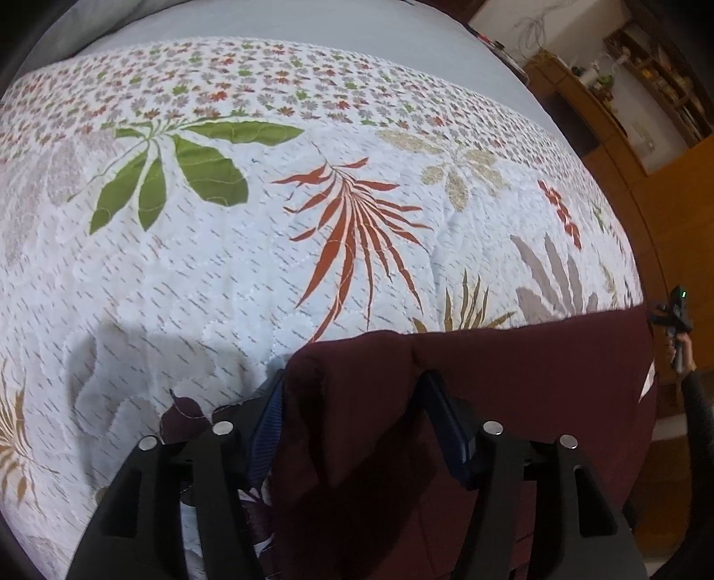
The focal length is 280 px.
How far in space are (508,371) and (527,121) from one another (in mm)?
466

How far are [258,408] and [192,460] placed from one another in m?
0.029

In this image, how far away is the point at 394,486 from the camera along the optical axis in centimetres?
9.9

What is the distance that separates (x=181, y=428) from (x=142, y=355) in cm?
3.1

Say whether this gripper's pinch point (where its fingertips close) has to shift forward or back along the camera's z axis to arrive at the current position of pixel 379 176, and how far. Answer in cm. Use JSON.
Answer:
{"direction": "forward", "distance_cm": 2.6}

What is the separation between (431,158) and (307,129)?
9.5cm

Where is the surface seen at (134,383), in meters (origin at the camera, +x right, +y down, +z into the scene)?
(-0.082, 0.029, 0.073)

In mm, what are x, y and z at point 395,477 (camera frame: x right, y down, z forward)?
(17, 74, 100)

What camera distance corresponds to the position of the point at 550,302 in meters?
0.182

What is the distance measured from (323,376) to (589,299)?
0.930 ft

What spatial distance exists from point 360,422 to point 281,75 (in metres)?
0.254

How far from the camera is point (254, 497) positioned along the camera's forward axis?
0.081m

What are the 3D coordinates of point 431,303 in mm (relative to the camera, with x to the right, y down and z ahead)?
(40, -1, 141)

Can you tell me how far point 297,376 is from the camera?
0.325ft

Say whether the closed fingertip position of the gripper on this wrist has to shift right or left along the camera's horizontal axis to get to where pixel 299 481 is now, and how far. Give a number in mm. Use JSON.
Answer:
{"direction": "left", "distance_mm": 22}

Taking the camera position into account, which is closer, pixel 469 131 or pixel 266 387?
pixel 266 387

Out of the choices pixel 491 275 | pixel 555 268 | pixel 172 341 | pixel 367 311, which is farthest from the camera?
pixel 555 268

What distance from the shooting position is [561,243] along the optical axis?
8.60 inches

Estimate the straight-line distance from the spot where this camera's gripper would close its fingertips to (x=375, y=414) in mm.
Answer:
31

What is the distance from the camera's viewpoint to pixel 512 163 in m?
0.233

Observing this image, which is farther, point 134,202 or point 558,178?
point 558,178

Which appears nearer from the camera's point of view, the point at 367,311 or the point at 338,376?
the point at 338,376

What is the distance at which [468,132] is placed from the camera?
223 mm

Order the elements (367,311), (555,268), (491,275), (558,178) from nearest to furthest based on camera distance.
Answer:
(367,311), (491,275), (555,268), (558,178)

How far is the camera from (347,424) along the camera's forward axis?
97 millimetres

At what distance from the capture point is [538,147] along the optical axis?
0.967 ft

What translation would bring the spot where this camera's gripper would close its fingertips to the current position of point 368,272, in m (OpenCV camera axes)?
(0.006, -0.050, 0.002)
